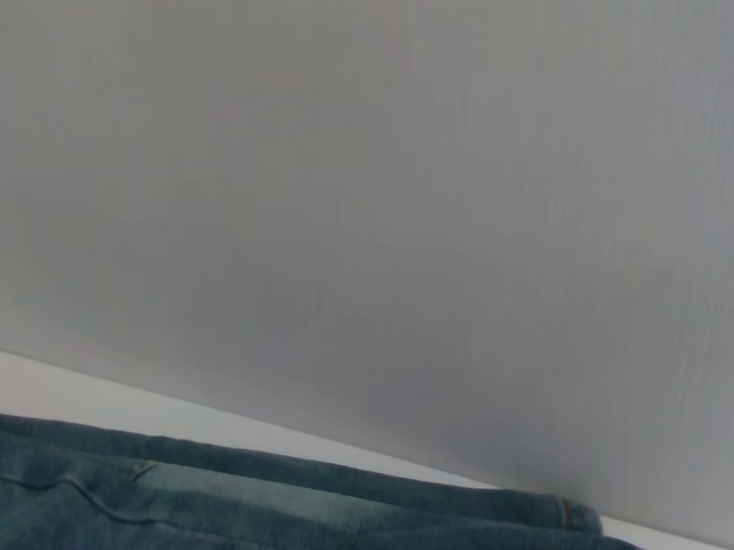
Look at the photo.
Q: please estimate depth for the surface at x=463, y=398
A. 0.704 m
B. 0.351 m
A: B
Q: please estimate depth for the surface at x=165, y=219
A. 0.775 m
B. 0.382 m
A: B
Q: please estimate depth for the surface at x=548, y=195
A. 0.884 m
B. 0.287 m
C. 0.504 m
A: B
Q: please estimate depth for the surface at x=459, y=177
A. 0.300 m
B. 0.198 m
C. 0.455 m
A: A
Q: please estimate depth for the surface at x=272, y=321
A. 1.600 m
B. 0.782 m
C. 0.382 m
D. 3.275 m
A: C
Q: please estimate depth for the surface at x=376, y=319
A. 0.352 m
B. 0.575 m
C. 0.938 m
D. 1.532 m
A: A
